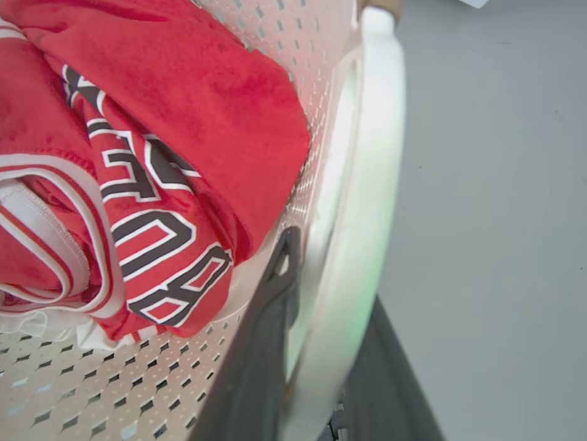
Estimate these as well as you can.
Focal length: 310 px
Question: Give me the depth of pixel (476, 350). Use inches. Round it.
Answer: ~15 in

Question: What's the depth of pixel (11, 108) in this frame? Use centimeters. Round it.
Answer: ~16 cm

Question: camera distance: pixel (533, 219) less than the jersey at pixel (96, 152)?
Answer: No

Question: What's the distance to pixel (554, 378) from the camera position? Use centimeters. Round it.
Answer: ~35 cm

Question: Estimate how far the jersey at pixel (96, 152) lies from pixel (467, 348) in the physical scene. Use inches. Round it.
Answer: ~17 in

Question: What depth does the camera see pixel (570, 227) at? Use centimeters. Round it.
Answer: ~40 cm

